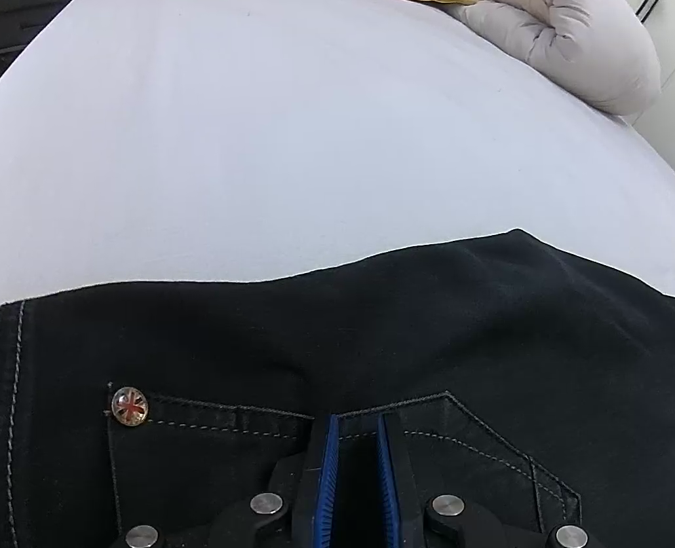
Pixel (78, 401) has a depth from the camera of 9.9 centimetres.
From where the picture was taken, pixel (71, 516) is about 8.1 centimetres away.
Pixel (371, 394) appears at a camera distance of 13.1 centimetres.
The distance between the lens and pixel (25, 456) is 8.2 centimetres.
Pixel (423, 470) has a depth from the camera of 9.5 centimetres.
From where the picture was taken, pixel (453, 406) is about 13.7 centimetres away.
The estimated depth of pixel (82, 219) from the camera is 15.1 centimetres.
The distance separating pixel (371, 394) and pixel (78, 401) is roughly 9.4 centimetres.
